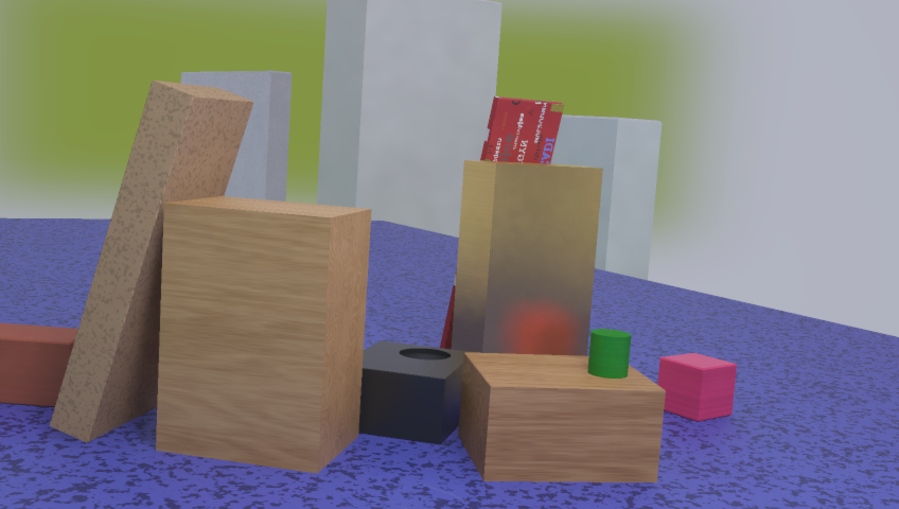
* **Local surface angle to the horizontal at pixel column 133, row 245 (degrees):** 90°
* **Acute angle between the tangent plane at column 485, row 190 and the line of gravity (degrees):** 0°
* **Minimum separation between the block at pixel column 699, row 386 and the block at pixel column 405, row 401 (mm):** 139 mm
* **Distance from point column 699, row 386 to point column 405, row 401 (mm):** 217 mm
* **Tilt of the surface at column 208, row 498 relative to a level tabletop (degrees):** 0°
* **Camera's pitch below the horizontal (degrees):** 7°
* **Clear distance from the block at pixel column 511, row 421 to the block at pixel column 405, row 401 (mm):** 5 mm
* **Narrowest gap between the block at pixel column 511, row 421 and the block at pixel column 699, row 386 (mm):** 86 mm
